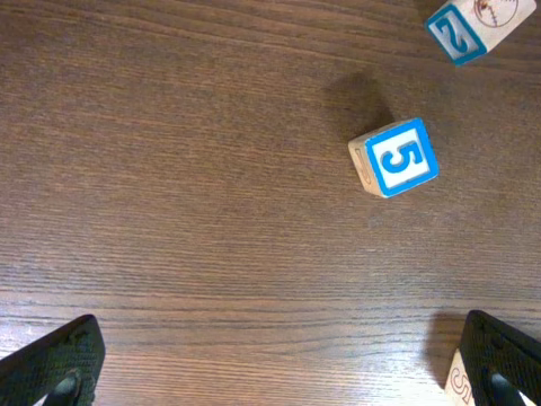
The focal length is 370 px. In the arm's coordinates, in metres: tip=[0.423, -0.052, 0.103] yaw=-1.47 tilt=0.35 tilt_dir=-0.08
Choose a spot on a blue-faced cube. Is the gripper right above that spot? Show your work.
Blue-faced cube: at (392, 152)
Where the gripper would land: (269, 242)
Offset right in the image ≈ 0.056 m
Offset up in the image ≈ 0.050 m
Image right, in the arm's axes = (cos(yaw), sin(yaw)) = (cos(-1.47), sin(-1.47)) = (0.101, -0.995)
Image up, in the arm's axes = (-sin(yaw), cos(yaw)) = (0.995, 0.101)
Move = offset right · image right + offset up · image up = 0.056 · (0.101, -0.995) + 0.050 · (0.995, 0.101) = (0.055, -0.051) m
Target = tip + move = (0.423, -0.052) + (0.055, -0.051) = (0.478, -0.103) m
Length of the move = √(0.055² + (-0.051)²) = 0.075 m
Lined up (within 0.02 m)? 0.075 ≥ 0.02, so no
